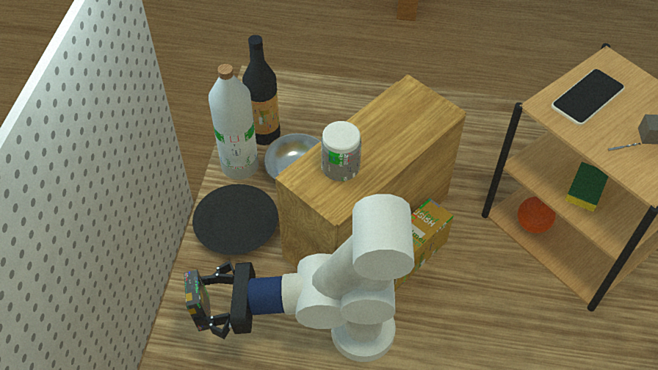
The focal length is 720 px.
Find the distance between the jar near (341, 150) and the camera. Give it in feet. 4.1 ft.
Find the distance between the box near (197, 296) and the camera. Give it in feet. 4.2 ft.
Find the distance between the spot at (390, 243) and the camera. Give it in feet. 3.6 ft.
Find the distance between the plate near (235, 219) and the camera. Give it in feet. 5.2 ft.
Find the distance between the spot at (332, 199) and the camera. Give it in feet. 4.2 ft.
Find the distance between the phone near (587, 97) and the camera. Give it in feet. 4.3 ft.
